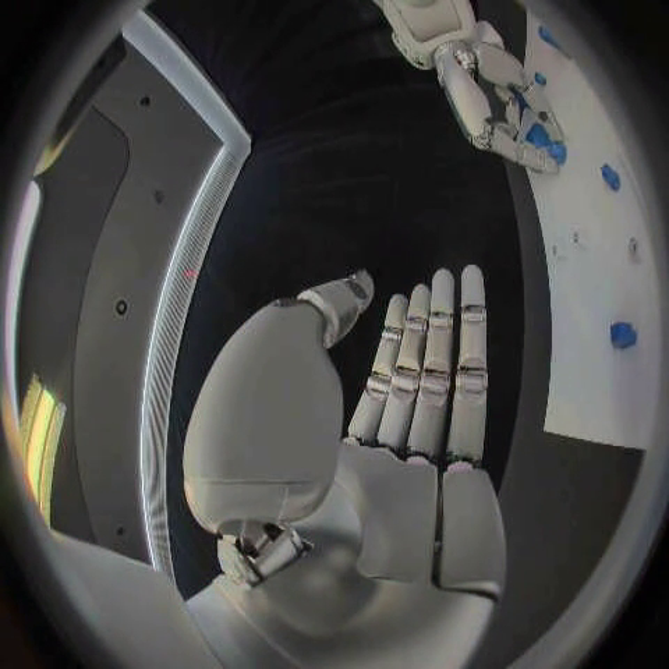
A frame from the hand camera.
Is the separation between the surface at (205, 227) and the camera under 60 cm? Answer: no
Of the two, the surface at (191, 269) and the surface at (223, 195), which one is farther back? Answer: the surface at (223, 195)
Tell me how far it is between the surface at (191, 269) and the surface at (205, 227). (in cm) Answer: 25.0 cm
